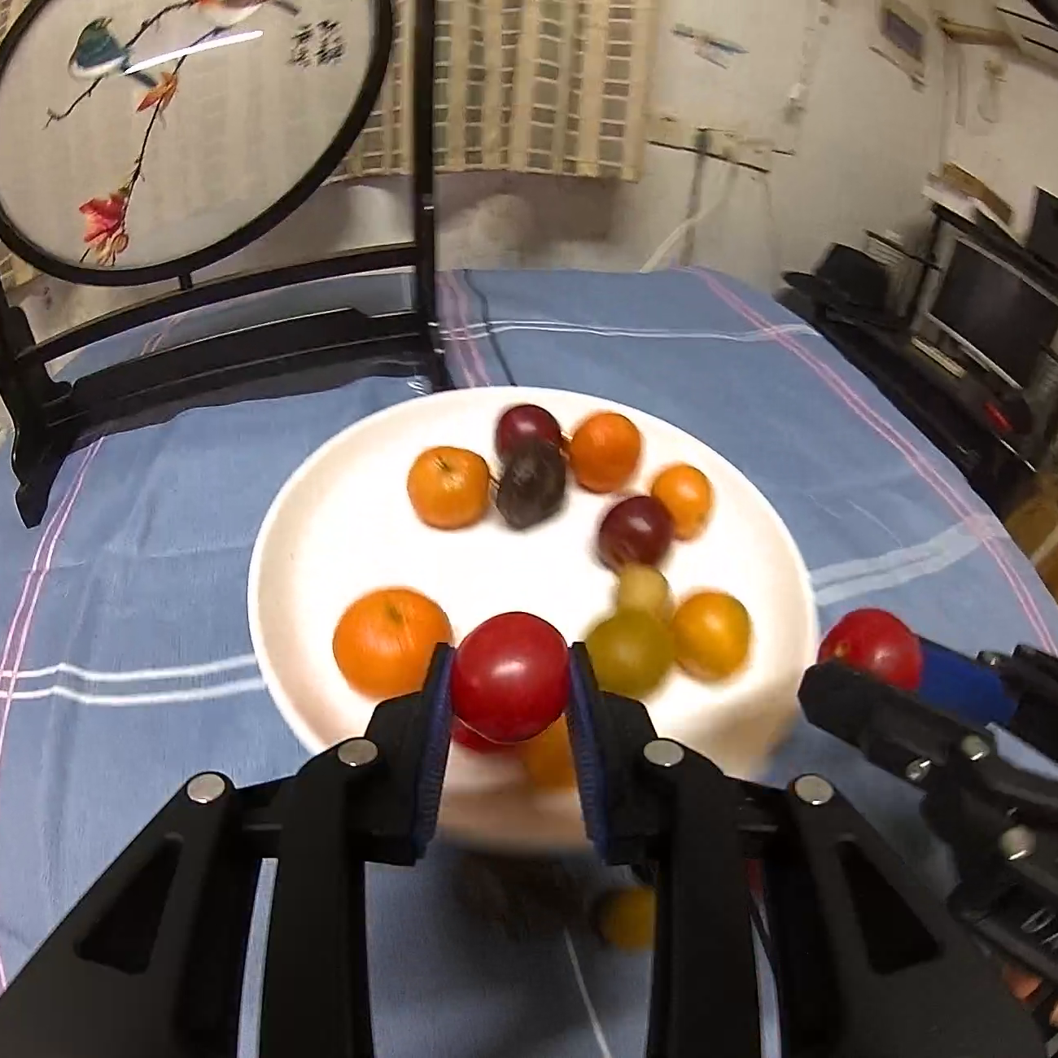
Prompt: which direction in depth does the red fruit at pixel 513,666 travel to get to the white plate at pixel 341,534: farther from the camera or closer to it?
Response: Farther.

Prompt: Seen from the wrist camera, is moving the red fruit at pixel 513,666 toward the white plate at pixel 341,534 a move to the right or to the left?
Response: Left.

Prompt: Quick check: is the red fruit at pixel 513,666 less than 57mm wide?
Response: Yes.

